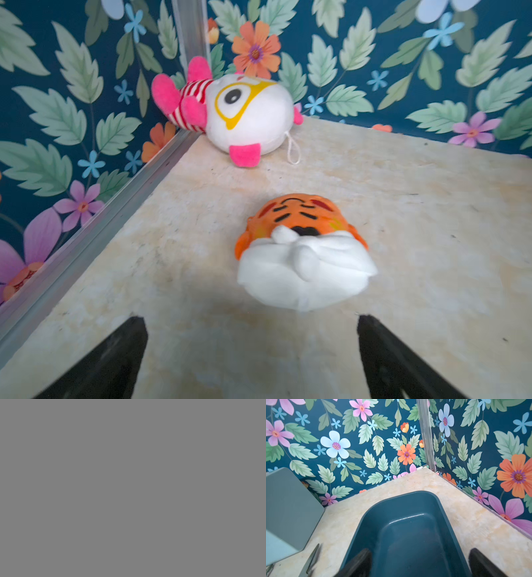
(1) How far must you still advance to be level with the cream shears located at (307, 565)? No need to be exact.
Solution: 8 cm
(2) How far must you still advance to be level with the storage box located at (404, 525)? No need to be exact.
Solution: 14 cm
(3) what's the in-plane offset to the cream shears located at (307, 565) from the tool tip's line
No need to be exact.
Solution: 23 cm left, then 15 cm down
